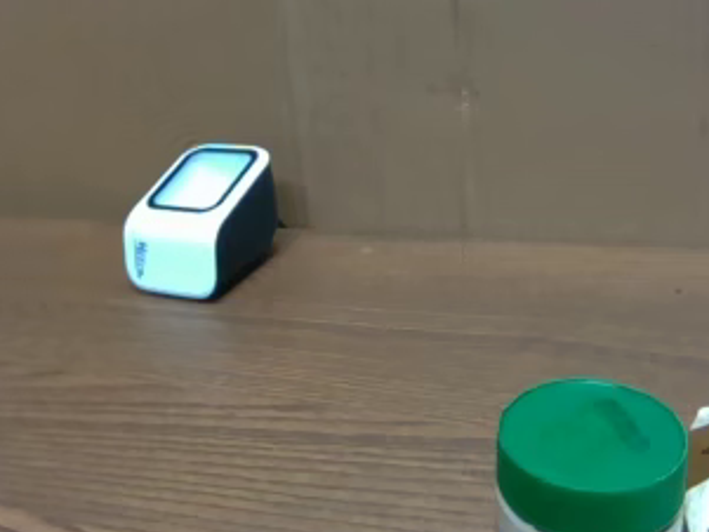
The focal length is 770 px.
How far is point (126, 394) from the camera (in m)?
0.48
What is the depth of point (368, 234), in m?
0.67
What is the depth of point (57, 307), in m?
0.61
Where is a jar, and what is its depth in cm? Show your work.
Pixel: (592, 443)
Edge pixels: (500, 519), (679, 519)
Size in pixels = 679 − 500 = 179 px
True size ≈ 6.0 cm
Depth = focal length × true size ÷ size in pixels = 770 × 6.0 ÷ 179 = 25.8 cm
